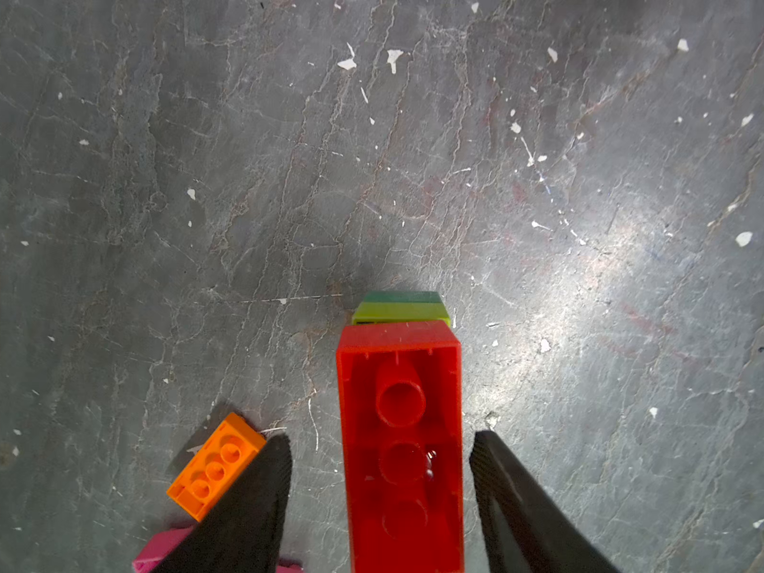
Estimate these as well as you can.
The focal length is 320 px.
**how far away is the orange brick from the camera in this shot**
19.7 cm

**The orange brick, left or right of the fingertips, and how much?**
9.3 cm left

